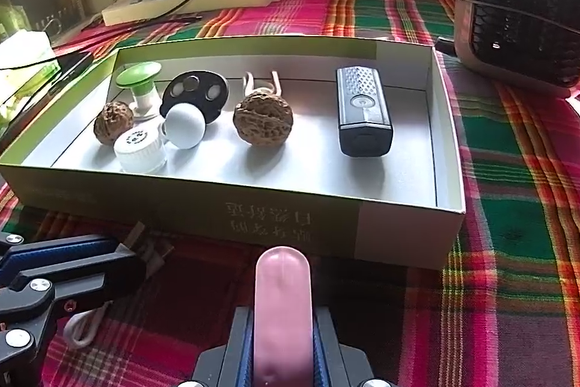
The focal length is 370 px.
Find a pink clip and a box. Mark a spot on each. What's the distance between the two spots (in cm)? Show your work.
Pink clip: pixel (281, 290), depth ≈ 11.3 cm
Box: pixel (395, 209), depth ≈ 12.1 cm
Offset across the image ≈ 4.6 cm
Depth offset = 12.1 - 11.3 = 0.8 cm
Distance = √(offset across the image² + depth offset²) = √(4.6² + 0.8²) = 4.7 cm
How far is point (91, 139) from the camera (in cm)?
23.0
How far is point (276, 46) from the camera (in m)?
0.231
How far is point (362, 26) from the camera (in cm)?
32.3
